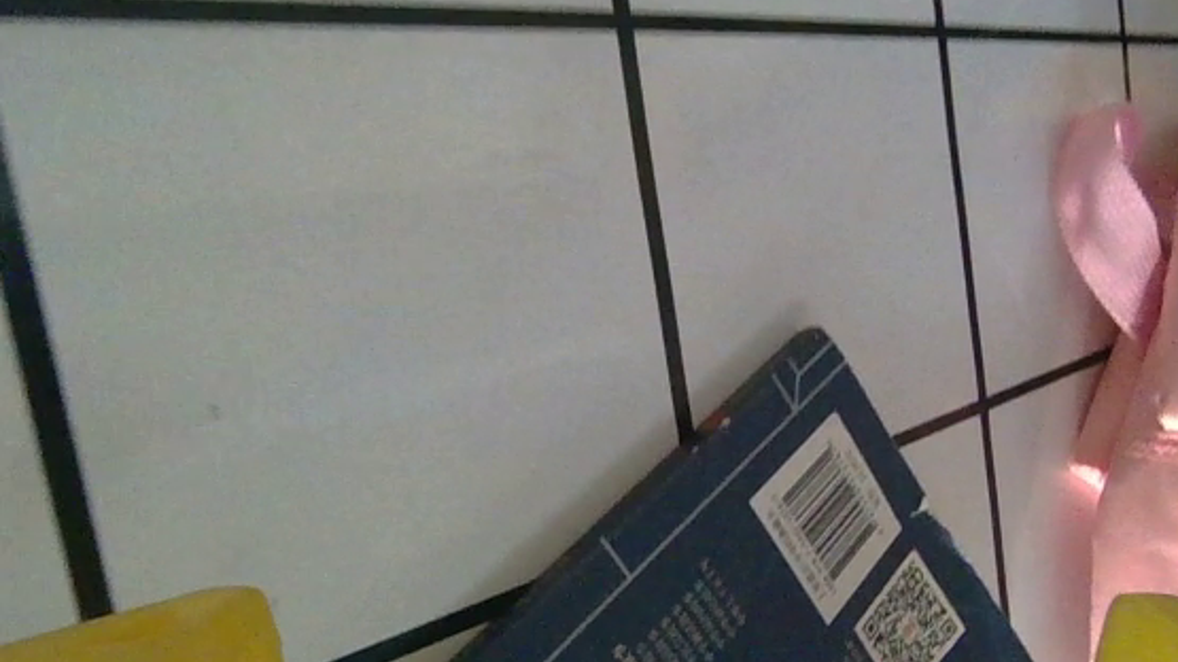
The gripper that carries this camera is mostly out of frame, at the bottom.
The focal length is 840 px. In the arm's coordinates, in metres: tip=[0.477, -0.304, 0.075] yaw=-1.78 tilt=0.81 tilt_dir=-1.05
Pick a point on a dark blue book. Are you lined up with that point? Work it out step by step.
Dark blue book: pixel (767, 646)
Spot straight below the gripper: (466, 543)
Offset right in the picture ~ 0.059 m
Offset up in the picture ~ -0.026 m
Picture right, in the arm's axes = (cos(yaw), sin(yaw)) = (cos(-1.78), sin(-1.78)) = (-0.208, -0.978)
Picture up, in the arm's axes = (-sin(yaw), cos(yaw)) = (0.978, -0.208)
Move = offset right * picture right + offset up * picture up = 0.059 * (-0.208, -0.978) + (-0.026) * (0.978, -0.208) = (-0.038, -0.052) m
Target = tip + move = (0.477, -0.304) + (-0.038, -0.052) = (0.439, -0.356) m
Length of the move = sqrt((-0.038)**2 + (-0.052)**2) = 0.064 m
Lined up (within 0.02 m)? 0.064 >= 0.02, so no
